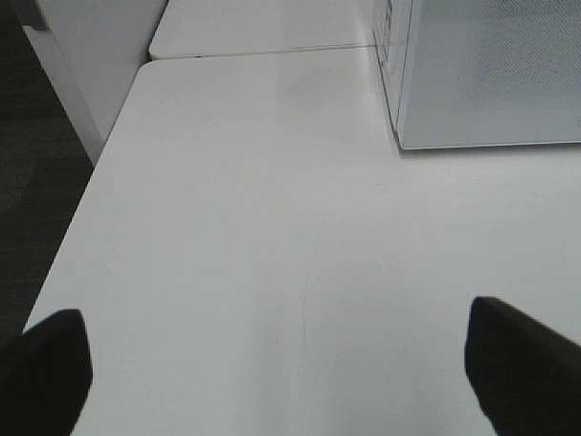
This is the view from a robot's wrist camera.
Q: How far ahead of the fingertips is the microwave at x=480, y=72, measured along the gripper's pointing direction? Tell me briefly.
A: I'd say 36.2 centimetres.
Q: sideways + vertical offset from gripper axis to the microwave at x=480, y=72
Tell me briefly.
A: I'd say 20.1 centimetres right and 3.4 centimetres up.
